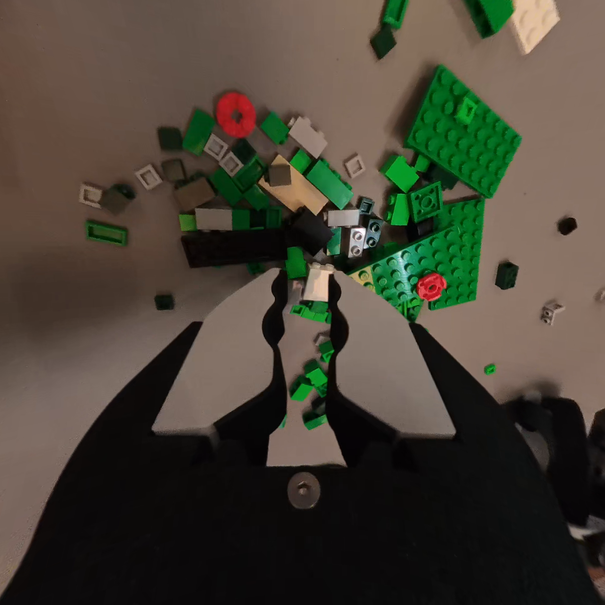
The small white brick @ column 318, row 283 lies at roughly 15.7 centimeters from the camera.
The depth of pixel column 238, row 574 is 4.2 centimeters.
Pixel column 297, row 195 is at a depth of 13.5 centimeters.
Pixel column 113, row 29 has a depth from the camera of 9.7 centimeters.
Relative to the camera, pixel column 417, row 5 sits at a depth of 10.9 centimeters.
Seen from the camera, pixel column 267, row 358 lies at a depth of 8.1 centimeters.
Seen from the camera, of pixel column 499, row 261 and pixel column 457, row 421 the further one is pixel column 499, row 261.
